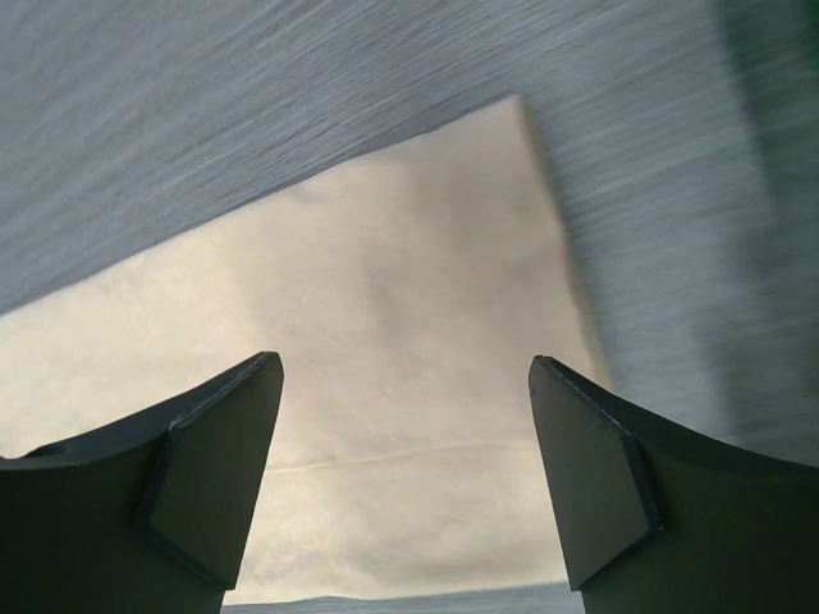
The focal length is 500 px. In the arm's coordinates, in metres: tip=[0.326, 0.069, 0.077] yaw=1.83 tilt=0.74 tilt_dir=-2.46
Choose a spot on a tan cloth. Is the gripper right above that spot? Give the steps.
Tan cloth: pixel (405, 278)
Spot straight below the gripper: (459, 319)
Error right in the picture ≈ -0.024 m
Error up in the picture ≈ 0.016 m
Picture right, in the arm's axes = (cos(yaw), sin(yaw)) = (cos(1.83), sin(1.83)) = (-0.256, 0.967)
Picture up, in the arm's axes = (-sin(yaw), cos(yaw)) = (-0.967, -0.256)
Move = error right × picture right + error up × picture up = -0.024 × (-0.256, 0.967) + 0.016 × (-0.967, -0.256) = (-0.009, -0.027) m
Target = tip + move = (0.326, 0.069) + (-0.009, -0.027) = (0.317, 0.042) m
Length of the move = √((-0.009)² + (-0.027)²) = 0.028 m
Lined up (within 0.02 m)? 0.028 ≥ 0.02, so no
